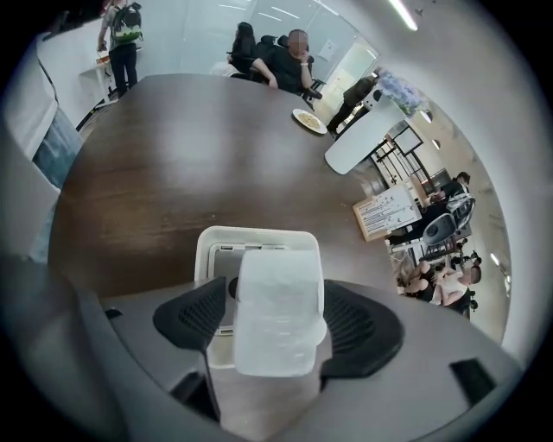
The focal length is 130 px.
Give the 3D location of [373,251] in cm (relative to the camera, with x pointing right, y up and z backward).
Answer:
(26.7, -8.9, -29.6)

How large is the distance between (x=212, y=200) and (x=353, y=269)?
12.06 inches

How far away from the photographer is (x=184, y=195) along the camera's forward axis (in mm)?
177

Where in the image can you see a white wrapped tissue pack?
(278, 312)

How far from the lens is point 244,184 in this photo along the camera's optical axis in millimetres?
223

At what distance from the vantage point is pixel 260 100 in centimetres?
38.3

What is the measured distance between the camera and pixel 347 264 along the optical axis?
246 mm

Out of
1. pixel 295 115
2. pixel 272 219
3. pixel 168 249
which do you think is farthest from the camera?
pixel 295 115

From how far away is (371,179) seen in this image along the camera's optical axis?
7.473ft

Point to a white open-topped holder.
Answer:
[251,237]

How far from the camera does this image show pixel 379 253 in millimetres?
306

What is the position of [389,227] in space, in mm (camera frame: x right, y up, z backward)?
(272, -21, -250)

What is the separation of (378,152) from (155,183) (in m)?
4.078

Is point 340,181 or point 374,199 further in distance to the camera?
point 340,181

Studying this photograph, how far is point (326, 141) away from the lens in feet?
1.375

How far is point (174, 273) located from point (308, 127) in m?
0.547

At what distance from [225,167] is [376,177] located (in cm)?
340.0

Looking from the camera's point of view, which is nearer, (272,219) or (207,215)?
(207,215)

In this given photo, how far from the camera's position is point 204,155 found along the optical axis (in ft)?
0.703
